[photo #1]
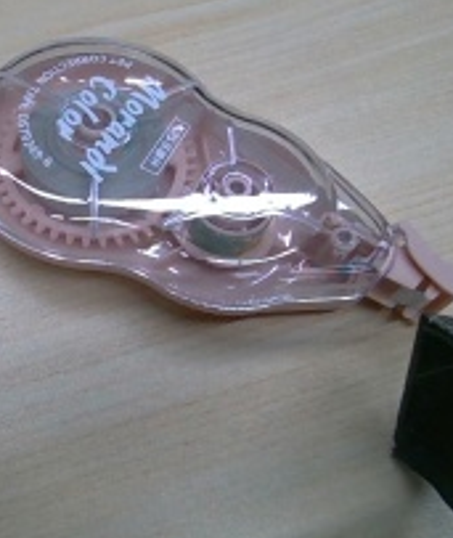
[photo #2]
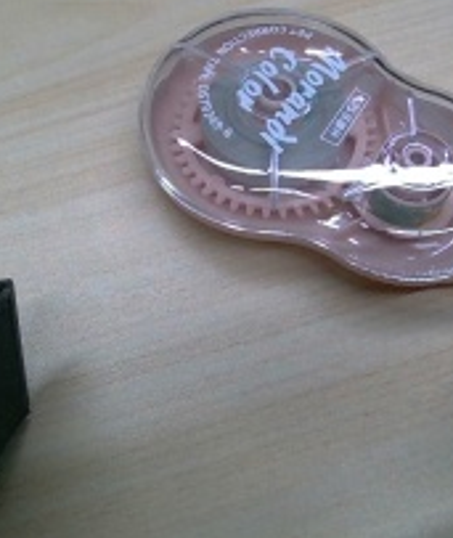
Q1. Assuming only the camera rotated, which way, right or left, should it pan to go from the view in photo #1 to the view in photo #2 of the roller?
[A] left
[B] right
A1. [A]

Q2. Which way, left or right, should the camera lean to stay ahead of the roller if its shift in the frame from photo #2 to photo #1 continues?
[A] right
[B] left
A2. [B]

